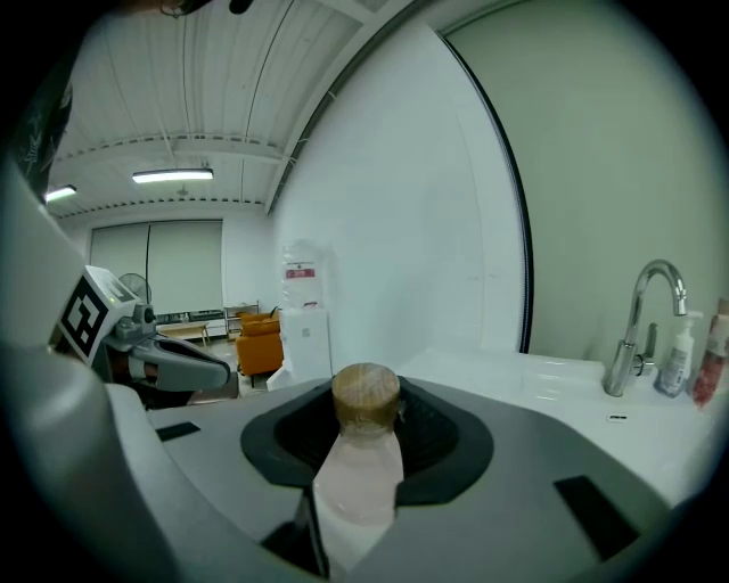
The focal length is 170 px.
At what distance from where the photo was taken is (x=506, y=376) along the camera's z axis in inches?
12.65

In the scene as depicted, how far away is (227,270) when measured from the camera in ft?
10.07

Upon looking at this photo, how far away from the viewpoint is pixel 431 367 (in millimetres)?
445

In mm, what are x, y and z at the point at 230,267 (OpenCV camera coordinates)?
(-2902, -501, 3114)

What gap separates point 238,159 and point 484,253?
127.13 inches

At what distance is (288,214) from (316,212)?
1093 mm

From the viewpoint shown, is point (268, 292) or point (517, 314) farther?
point (268, 292)

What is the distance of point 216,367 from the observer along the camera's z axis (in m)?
0.14

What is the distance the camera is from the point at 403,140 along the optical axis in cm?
58.8

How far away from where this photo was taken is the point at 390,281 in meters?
0.71

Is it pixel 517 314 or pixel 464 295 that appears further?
pixel 464 295

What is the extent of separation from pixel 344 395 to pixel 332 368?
1.26m

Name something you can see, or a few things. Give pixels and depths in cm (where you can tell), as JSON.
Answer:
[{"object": "bottle", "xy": [360, 471]}, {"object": "round wooden cap", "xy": [366, 393], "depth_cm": 8.3}]

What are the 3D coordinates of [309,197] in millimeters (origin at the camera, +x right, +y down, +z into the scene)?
(-544, -889, 1485)

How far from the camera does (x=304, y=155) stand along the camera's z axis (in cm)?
167.4

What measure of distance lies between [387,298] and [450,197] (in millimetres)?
450

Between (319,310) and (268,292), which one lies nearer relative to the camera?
(319,310)

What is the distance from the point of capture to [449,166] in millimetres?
460
